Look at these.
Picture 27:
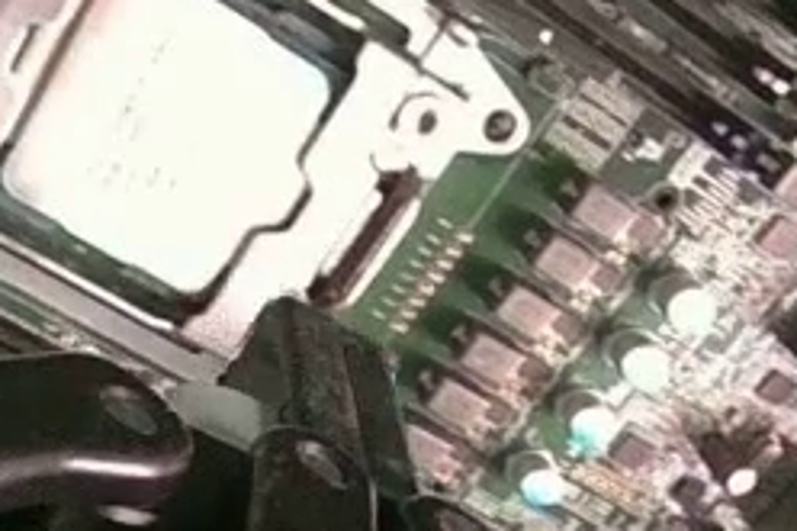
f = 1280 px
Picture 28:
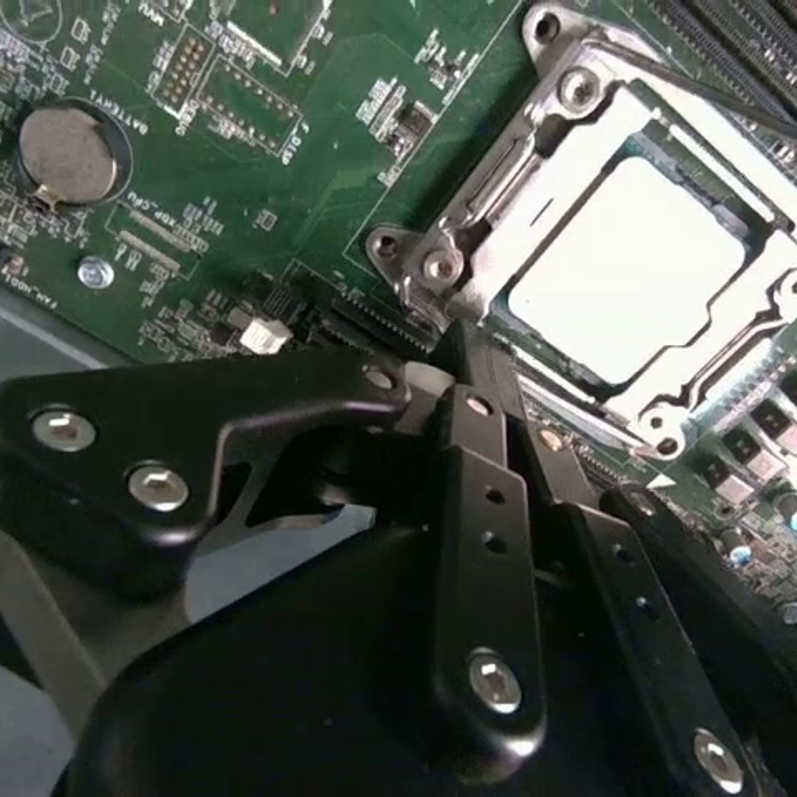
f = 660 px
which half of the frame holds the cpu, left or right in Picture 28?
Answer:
right
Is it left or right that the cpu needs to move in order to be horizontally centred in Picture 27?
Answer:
right
